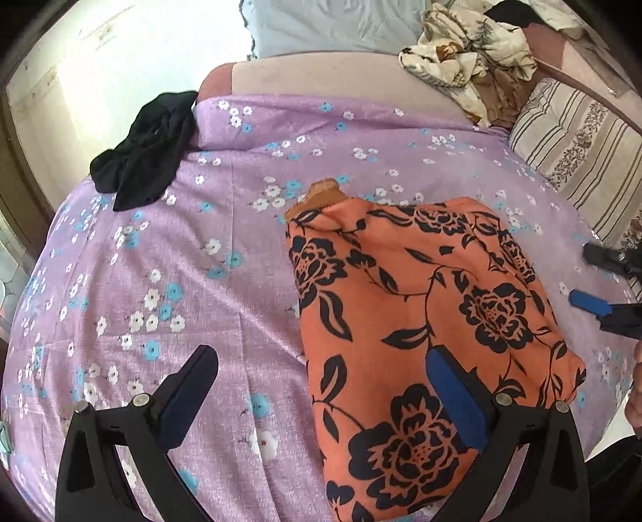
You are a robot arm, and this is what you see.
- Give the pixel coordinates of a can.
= not found
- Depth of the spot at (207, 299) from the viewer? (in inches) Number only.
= 9
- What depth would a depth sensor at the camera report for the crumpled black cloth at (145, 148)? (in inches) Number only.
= 15
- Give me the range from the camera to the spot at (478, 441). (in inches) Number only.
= 2
